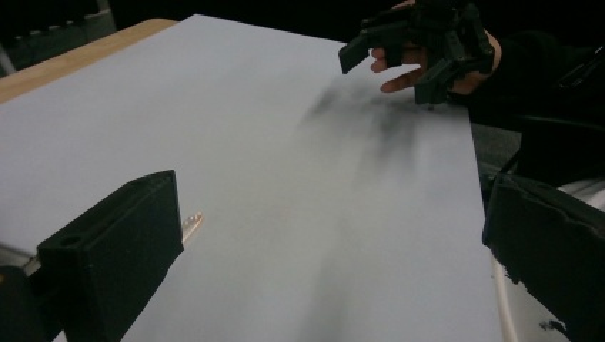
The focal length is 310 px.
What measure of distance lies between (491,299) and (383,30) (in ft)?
0.879

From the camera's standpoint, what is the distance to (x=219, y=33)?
54.7 cm

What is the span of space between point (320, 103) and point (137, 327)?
0.302 metres

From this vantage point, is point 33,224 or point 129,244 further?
point 33,224

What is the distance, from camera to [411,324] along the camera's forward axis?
0.198m

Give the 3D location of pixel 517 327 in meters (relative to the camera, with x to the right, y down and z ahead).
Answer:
(0.138, 0.100, 0.198)

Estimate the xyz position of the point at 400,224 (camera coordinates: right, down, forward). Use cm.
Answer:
(8.1, 4.4, 25.8)

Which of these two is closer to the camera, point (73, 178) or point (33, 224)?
point (33, 224)

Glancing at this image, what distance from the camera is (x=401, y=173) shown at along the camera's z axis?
307mm

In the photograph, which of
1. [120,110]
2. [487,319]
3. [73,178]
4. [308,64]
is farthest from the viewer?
[308,64]

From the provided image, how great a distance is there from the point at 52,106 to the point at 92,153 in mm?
110

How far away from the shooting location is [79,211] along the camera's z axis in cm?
24.2

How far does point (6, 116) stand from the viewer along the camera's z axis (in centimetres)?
32.4

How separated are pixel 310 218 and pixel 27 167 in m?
0.254

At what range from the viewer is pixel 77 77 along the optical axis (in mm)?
395

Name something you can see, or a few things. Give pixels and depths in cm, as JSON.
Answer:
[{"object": "clip", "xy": [191, 225], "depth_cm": 24.0}]

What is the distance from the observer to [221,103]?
37.5 centimetres

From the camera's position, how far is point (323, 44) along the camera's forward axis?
1.783ft
